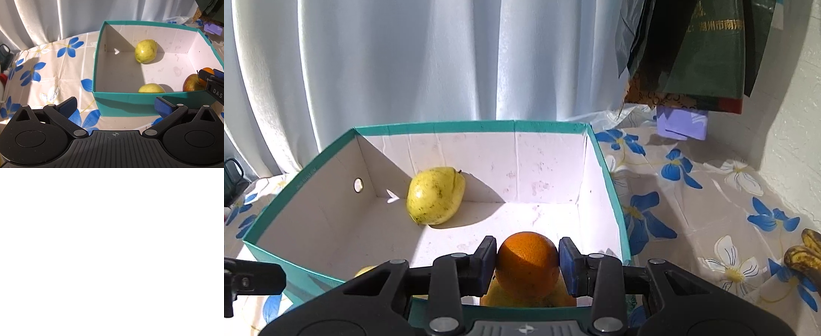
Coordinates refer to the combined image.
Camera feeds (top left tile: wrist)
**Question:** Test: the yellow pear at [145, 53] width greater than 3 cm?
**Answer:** yes

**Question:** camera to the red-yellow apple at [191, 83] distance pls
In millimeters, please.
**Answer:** 232

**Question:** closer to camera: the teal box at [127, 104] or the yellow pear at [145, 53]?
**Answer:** teal box

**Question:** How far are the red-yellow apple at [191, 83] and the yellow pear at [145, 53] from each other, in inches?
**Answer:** 5

